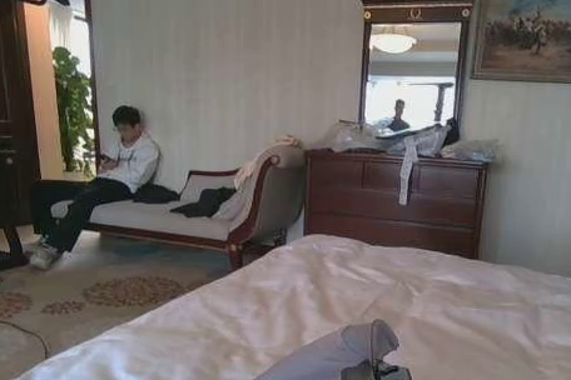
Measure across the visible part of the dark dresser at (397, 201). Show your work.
Physical size ≈ 114.5 cm
Endpoints: (307, 193), (482, 210)
Apparent size = √((482 − 307)² + (210 − 193)²) = 176 px
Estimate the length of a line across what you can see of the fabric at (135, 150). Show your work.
Physical size ≈ 47.4 cm
Endpoints: (120, 182), (145, 132)
Apparent size = √((145 − 120)² + (182 − 132)²) = 56 px
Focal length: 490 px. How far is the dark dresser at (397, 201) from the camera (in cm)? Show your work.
Depth = focal length × physical size ÷ apparent size = 490 × 114.5 ÷ 176 = 318.8 cm
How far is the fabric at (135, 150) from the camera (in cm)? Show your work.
Depth = focal length × physical size ÷ apparent size = 490 × 47.4 ÷ 56 = 414.8 cm
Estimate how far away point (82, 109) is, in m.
4.562
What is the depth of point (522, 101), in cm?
322.4
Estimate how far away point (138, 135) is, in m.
4.071
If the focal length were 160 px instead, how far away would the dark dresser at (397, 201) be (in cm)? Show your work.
Depth = focal length × physical size ÷ apparent size = 160 × 114.5 ÷ 176 = 104.1 cm
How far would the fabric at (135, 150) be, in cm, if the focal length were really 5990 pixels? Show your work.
Depth = focal length × physical size ÷ apparent size = 5990 × 47.4 ÷ 56 = 5070.1 cm
